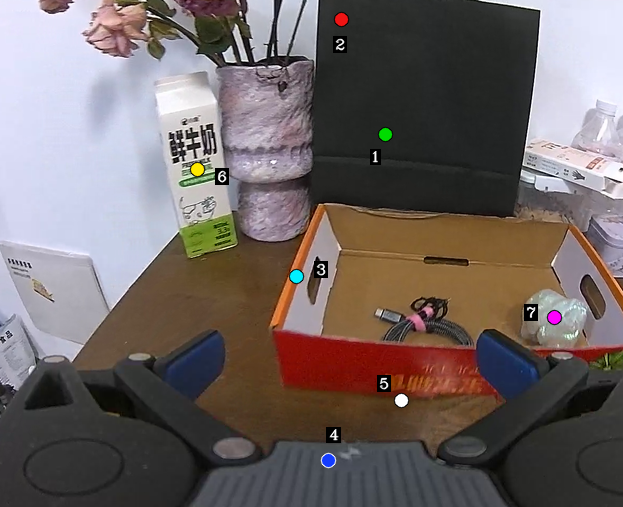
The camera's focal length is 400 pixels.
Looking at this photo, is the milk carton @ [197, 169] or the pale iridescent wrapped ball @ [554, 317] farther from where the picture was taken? The milk carton.
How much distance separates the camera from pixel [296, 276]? Approx. 354 mm.
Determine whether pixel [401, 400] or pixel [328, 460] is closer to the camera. Pixel [328, 460].
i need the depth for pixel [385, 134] Approx. 431 mm.
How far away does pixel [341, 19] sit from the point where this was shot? Approx. 378 mm.
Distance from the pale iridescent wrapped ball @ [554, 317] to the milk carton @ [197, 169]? Approx. 422 mm.
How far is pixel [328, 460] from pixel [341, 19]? Approx. 433 mm.
